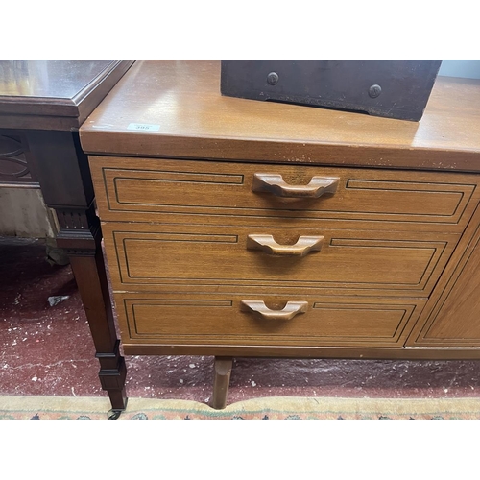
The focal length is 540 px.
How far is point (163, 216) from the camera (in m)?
0.73
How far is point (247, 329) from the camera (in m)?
0.86
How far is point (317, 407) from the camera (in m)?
1.02
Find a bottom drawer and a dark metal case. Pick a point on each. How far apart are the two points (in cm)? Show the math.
Bottom drawer: pixel (265, 319), depth ≈ 82.9 cm
Dark metal case: pixel (336, 84), depth ≈ 75.4 cm
Offset across the image ≈ 35.0 cm
Depth offset = 82.9 - 75.4 = 7.5 cm
Total distance = √(offset across the image² + depth offset²) = √(35.0² + 7.5²) = 35.8 cm
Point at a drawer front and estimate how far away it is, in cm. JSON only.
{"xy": [276, 271], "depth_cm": 79.3}
